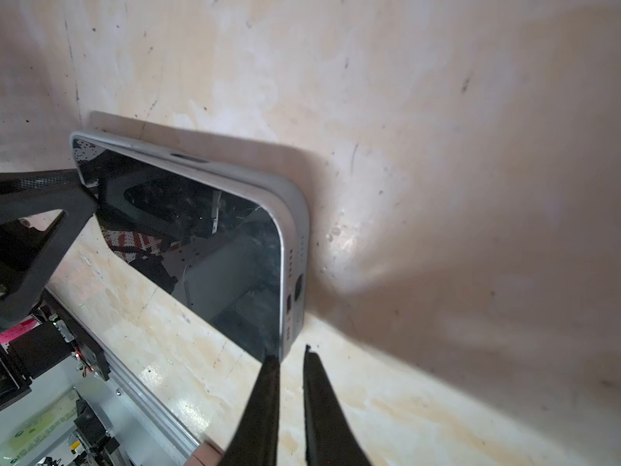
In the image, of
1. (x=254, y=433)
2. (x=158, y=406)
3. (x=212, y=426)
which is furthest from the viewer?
(x=158, y=406)

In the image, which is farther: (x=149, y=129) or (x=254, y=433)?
(x=149, y=129)

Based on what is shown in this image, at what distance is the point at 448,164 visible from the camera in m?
0.065

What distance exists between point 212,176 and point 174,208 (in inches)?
1.11

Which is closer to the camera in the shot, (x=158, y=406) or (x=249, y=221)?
(x=249, y=221)

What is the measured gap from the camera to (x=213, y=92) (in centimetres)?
8.9

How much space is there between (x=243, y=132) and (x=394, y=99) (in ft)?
0.165

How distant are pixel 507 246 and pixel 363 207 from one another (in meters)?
0.035

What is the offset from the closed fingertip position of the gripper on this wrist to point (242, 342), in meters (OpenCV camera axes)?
(-0.020, -0.005, 0.014)

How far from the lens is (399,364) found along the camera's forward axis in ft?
0.317

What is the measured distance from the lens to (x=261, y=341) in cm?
10.2

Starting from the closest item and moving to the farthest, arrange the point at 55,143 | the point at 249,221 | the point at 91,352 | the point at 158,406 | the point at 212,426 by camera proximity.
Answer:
1. the point at 249,221
2. the point at 55,143
3. the point at 212,426
4. the point at 158,406
5. the point at 91,352

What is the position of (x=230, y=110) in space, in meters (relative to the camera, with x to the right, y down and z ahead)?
(-0.028, -0.040, 0.088)

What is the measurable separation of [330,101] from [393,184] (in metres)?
0.027

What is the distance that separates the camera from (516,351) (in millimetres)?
75

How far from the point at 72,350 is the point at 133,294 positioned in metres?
0.305

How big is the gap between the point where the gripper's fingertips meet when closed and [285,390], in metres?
0.058

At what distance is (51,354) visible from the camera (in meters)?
0.355

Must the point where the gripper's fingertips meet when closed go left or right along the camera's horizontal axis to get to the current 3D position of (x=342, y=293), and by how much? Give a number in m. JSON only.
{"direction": "right", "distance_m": 0.020}

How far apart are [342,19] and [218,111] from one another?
0.050 meters

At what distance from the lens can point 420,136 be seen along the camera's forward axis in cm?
6.5

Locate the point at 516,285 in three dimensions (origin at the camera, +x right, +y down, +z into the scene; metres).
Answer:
(0.050, 0.012, 0.069)

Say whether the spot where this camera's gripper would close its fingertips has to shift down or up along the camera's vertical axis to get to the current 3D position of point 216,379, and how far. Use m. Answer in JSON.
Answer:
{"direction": "down", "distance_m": 0.051}

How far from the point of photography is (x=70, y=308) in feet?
1.192

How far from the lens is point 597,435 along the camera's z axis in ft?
0.242

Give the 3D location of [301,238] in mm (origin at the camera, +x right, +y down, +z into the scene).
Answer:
(-3, 2, 87)

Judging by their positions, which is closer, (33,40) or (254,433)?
(254,433)
